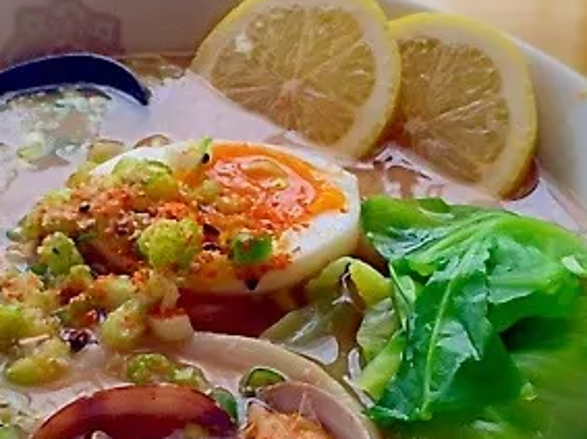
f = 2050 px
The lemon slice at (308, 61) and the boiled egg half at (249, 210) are 4.2 cm apart.
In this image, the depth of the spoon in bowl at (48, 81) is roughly 45.4 cm.
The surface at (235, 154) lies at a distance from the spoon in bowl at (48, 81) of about 5.0 cm.
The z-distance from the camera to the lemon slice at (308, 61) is 44.2 cm.
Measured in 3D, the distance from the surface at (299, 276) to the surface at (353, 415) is 4.4 cm.
